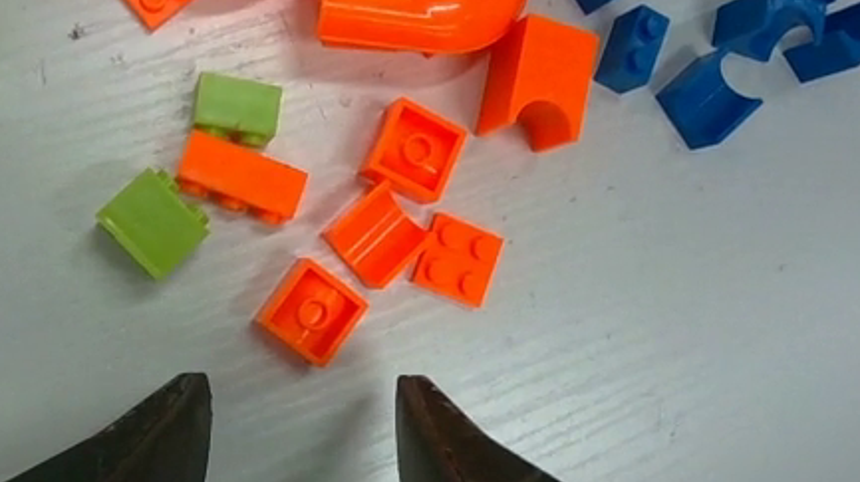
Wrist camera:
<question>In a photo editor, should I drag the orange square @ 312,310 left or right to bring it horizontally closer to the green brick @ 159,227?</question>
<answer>left</answer>
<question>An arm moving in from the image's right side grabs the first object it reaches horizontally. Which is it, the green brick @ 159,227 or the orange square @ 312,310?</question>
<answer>the orange square</answer>
